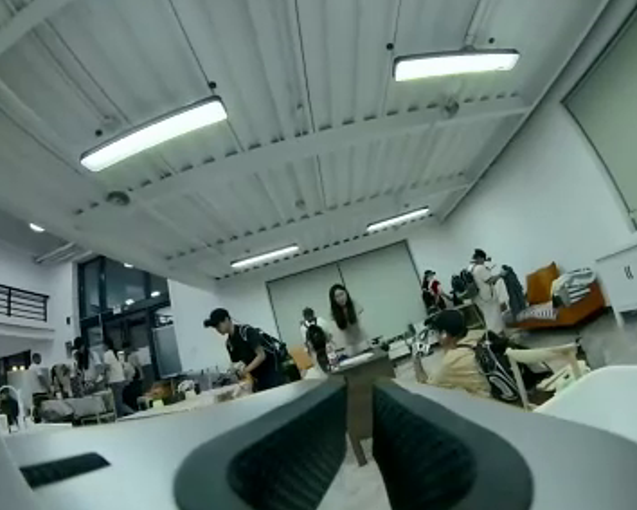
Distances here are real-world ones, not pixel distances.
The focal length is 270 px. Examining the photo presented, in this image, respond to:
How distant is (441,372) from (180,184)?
2784mm

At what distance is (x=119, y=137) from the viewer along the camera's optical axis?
1.63 m

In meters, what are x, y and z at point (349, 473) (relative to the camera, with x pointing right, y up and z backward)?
(0.187, -1.602, -1.703)

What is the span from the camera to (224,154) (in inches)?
101.70

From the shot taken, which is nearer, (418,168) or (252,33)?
(252,33)

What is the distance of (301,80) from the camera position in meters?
1.97

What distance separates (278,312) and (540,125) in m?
4.82

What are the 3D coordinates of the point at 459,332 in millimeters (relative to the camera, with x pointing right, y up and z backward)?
(842, -480, -1482)

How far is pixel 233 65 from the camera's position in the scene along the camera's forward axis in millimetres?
1710

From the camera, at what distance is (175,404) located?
2.41m

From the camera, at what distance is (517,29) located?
5.370 ft

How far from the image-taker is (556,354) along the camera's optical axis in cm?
74.0

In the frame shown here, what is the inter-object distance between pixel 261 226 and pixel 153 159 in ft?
7.19

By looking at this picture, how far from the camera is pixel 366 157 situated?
130.12 inches

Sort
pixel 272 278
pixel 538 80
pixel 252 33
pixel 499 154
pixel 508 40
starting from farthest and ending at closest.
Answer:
pixel 272 278 → pixel 499 154 → pixel 538 80 → pixel 508 40 → pixel 252 33

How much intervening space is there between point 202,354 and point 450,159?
527.9 centimetres

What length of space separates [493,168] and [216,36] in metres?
4.27

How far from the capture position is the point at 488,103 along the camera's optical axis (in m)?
2.54

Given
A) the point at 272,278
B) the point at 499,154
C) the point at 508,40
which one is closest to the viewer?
the point at 508,40

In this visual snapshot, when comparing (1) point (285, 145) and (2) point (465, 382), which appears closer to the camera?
(2) point (465, 382)

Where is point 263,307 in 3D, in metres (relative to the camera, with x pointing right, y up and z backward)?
(-0.940, -0.889, -4.617)

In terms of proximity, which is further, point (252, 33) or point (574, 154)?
point (574, 154)

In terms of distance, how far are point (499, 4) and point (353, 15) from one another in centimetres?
127.9
